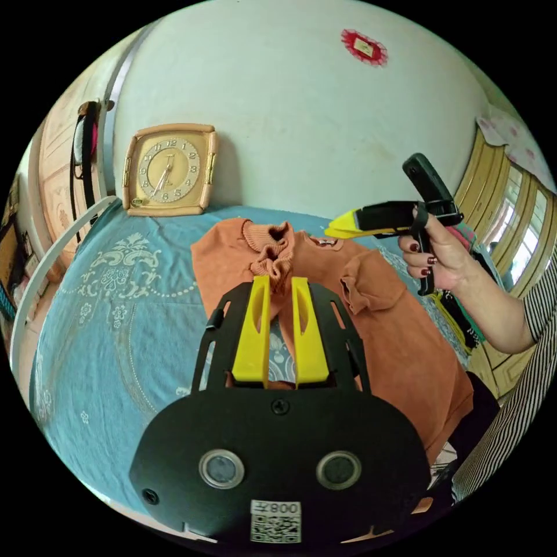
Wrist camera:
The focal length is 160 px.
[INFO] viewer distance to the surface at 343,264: 56.7 centimeters
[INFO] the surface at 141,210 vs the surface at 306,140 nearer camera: The surface at 141,210
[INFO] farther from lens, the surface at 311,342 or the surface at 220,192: The surface at 220,192
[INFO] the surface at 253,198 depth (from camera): 74.2 centimeters
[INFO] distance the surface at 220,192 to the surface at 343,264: 63.8 centimeters
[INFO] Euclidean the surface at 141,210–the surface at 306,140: 78.7 centimeters
